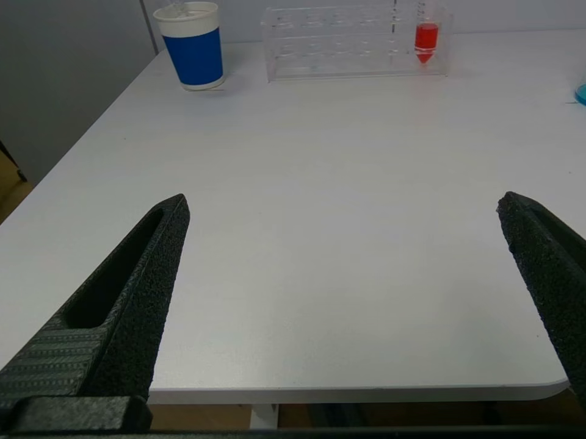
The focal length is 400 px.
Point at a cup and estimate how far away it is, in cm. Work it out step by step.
Pixel: (187, 19)
Opposite edges: (167, 48), (220, 43)
Span in the image = √((220 - 167)² + (48 - 43)²) = 53 px
Real span ≈ 6.6 cm
Depth = focal length · real span / span in the image = 400 · 6.6 / 53 = 49.8 cm
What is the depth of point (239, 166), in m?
0.381
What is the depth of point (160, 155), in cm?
40.2
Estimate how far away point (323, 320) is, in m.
0.245
